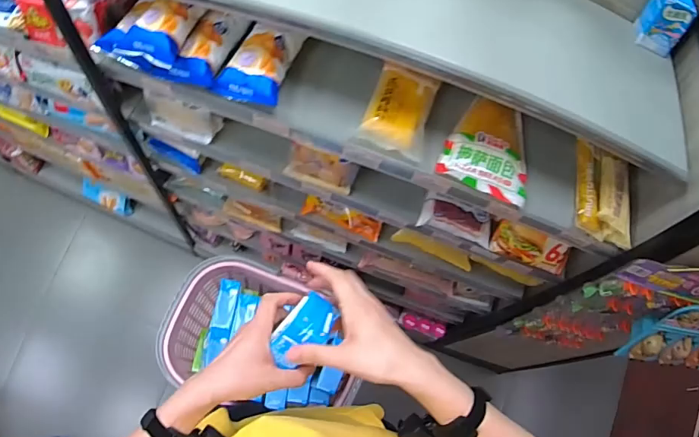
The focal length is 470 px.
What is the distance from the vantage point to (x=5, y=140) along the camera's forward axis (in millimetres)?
1351

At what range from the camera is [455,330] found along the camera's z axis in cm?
148.4

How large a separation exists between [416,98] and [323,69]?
15.4 centimetres

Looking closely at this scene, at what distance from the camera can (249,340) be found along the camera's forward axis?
1.638ft

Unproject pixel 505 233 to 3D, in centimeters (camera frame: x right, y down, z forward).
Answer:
(27.8, 3.0, 79.8)

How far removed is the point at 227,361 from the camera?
1.581ft

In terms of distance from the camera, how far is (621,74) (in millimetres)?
679

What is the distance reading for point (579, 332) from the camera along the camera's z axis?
2.934ft

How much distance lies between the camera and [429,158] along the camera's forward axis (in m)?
0.672

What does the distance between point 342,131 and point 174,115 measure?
1.114ft

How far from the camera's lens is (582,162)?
69.6 centimetres

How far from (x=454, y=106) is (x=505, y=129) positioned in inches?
3.49

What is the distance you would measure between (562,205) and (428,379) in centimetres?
38.4

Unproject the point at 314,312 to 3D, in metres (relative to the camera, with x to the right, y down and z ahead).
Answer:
(-0.036, 0.105, 0.516)

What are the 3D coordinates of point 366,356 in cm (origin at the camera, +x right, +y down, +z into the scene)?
(2.1, 13.9, 46.3)

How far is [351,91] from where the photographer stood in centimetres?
69.9
